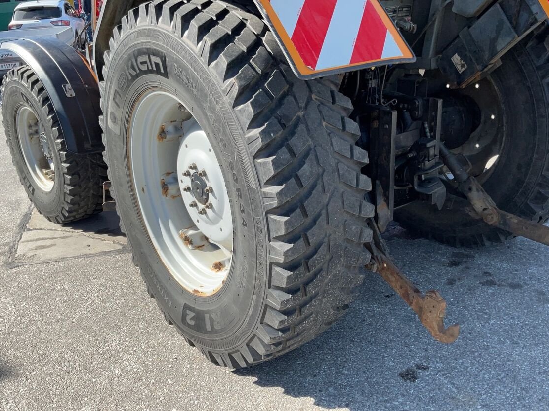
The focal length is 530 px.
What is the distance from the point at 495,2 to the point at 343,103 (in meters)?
1.18

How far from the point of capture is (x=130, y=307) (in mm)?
3146

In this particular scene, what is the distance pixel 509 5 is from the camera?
2.40m

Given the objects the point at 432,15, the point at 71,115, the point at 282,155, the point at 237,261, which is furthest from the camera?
the point at 71,115

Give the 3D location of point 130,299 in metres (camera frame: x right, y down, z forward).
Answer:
(-0.88, 0.58, 3.23)

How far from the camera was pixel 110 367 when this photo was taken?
2.62 m

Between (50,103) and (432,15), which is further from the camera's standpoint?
(50,103)

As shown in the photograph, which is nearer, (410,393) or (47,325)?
(410,393)

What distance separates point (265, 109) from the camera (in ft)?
5.95

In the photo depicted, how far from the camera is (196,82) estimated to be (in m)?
2.00

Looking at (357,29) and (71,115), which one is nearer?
(357,29)

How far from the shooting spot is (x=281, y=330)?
2057 mm

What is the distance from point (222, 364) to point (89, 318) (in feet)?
3.36

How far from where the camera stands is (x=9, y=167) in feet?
20.3

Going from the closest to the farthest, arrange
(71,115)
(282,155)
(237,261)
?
(282,155), (237,261), (71,115)

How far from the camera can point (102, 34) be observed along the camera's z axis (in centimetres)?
276

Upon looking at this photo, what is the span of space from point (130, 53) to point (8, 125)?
2720mm

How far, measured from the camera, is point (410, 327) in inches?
110

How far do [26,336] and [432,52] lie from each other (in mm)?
2624

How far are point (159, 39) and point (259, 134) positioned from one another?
0.70 m

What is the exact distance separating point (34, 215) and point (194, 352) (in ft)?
9.01

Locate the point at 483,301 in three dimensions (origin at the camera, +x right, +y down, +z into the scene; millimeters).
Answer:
(1181, 543, 3002)

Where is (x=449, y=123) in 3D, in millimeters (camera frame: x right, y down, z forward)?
(1019, -479, 3079)
